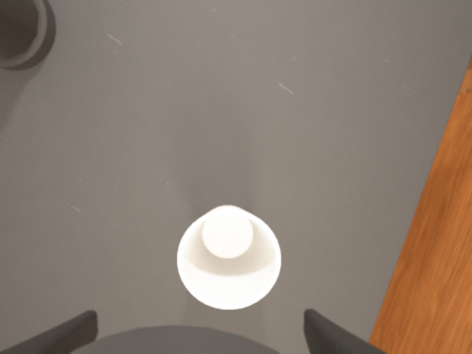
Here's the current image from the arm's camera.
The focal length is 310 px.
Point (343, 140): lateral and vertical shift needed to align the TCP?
Right: 5.4 inches; up: 2.8 inches
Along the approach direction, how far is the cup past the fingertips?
About 8.0 inches
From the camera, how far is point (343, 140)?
About 12.8 inches
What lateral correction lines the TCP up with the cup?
Right: 0.6 inches
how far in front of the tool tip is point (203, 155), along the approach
About 8.3 inches
